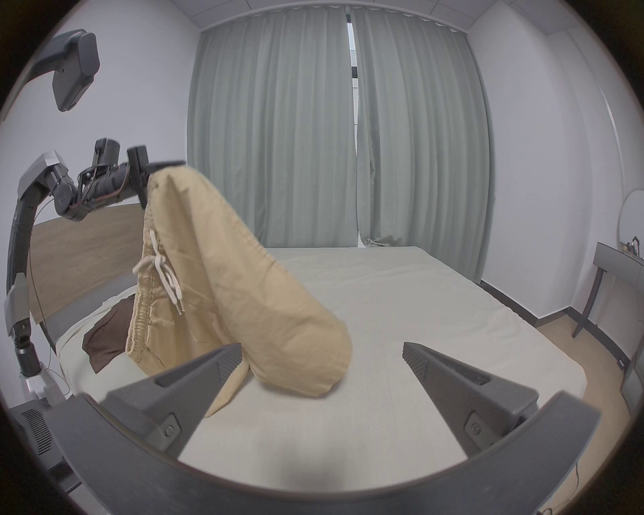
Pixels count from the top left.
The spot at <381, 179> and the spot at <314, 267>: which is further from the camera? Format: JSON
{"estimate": "spot at <381, 179>"}
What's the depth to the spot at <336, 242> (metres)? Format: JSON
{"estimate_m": 1.49}
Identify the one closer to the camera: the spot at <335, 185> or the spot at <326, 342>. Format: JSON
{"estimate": "spot at <326, 342>"}
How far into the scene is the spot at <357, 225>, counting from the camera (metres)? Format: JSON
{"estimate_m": 1.43}
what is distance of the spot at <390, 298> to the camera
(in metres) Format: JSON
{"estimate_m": 0.66}
